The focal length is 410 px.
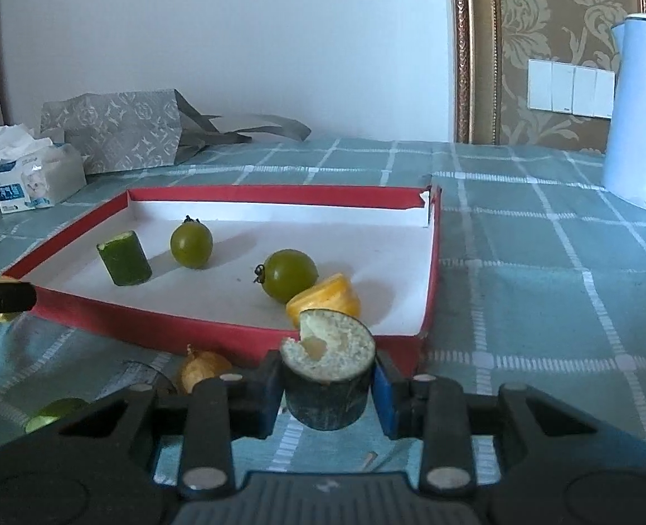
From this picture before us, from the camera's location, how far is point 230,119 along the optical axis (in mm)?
666

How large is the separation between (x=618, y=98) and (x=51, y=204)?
77.3cm

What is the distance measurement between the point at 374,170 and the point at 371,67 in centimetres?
35.6

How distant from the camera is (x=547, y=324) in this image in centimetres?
23.0

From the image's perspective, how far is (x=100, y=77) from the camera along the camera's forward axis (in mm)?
856

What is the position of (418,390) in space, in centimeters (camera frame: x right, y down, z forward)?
(2.3, 3.1, 9.4)

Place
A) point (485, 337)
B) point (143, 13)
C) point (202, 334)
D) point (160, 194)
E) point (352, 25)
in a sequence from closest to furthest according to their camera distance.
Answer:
point (202, 334), point (485, 337), point (160, 194), point (352, 25), point (143, 13)

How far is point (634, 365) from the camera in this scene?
7.35 inches

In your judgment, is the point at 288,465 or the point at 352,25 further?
the point at 352,25

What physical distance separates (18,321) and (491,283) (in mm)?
362

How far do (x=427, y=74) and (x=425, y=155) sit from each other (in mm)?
274

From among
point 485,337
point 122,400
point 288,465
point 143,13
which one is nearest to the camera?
point 122,400

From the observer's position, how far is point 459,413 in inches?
3.02

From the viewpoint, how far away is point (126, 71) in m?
0.84

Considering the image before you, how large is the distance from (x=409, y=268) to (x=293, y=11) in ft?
2.18

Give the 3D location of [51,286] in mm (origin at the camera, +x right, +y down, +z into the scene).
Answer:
(-236, 21, 305)

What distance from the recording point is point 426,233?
335mm

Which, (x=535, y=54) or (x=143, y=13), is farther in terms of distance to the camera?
(x=143, y=13)

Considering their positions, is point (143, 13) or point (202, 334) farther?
point (143, 13)

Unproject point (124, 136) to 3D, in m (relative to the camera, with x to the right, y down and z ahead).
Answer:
(-0.311, -0.196, 0.575)

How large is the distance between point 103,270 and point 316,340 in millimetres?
266

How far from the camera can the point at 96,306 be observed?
0.740 feet

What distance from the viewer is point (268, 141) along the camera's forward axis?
0.67 meters
